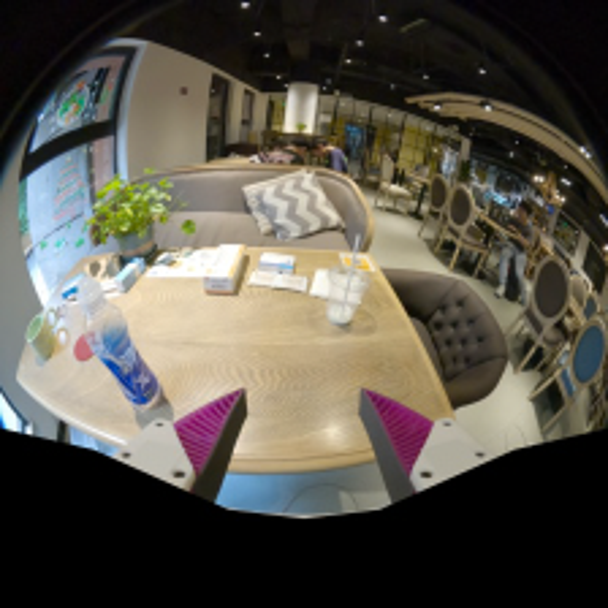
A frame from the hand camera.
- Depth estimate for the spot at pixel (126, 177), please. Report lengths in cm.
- About 133.8 cm.
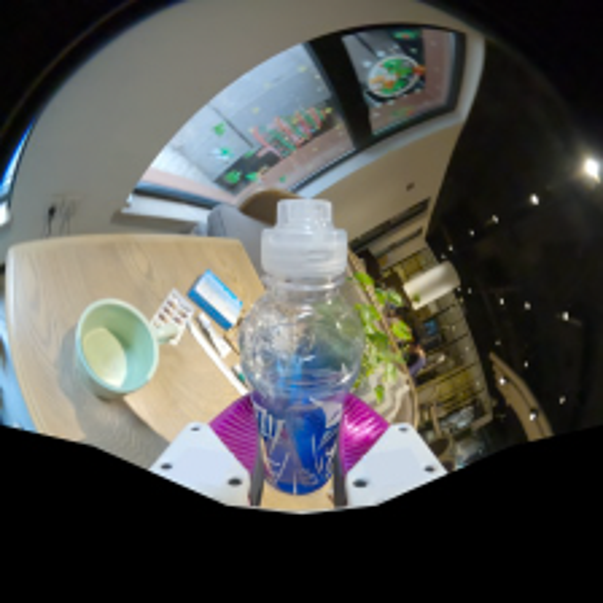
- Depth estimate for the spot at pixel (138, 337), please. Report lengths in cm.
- About 22.8 cm.
